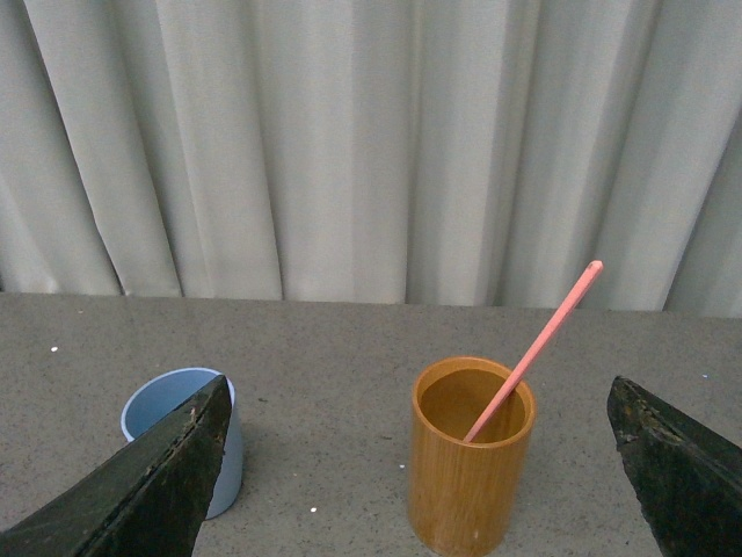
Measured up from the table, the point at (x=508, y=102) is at 26.0 cm.
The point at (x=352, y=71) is 29.5 cm above the table.
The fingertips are 28.5 cm off the table.
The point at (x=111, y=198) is 15.4 cm above the table.
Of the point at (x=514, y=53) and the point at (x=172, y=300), the point at (x=514, y=53) is higher.
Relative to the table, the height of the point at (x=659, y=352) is 0.0 cm.
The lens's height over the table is 35.7 cm.
